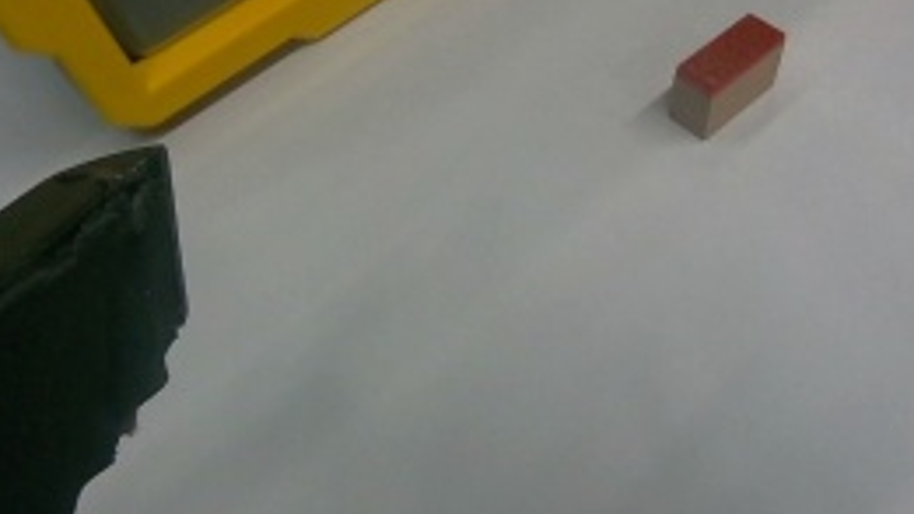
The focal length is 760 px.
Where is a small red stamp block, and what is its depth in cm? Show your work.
Pixel: (726, 71)
Opposite edges: (673, 117), (779, 31)
Size in the image = sqrt((779 - 673)^2 + (117 - 31)^2) = 136 px
Physical size: about 4.2 cm
Depth = focal length * physical size / size in the image = 760 * 4.2 / 136 = 23.5 cm
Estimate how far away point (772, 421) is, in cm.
18.7
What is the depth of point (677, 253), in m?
0.218
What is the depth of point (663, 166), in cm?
23.7
